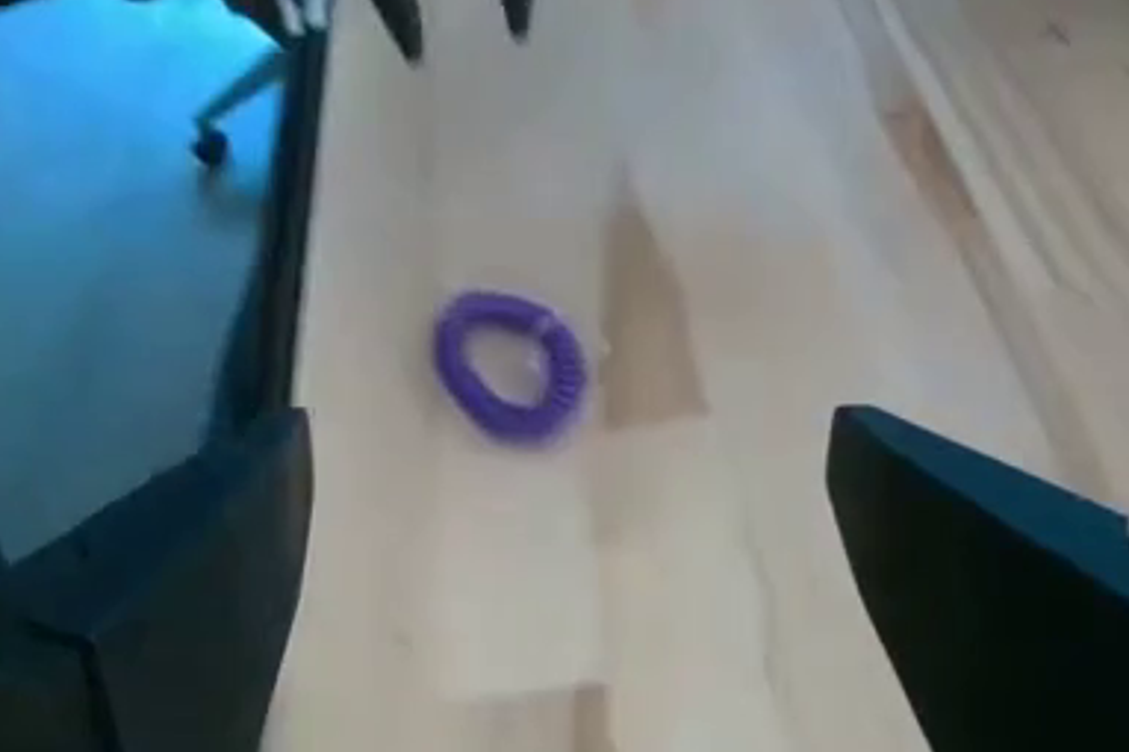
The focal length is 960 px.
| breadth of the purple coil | 4.2 centimetres. |
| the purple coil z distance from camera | 28.4 centimetres. |
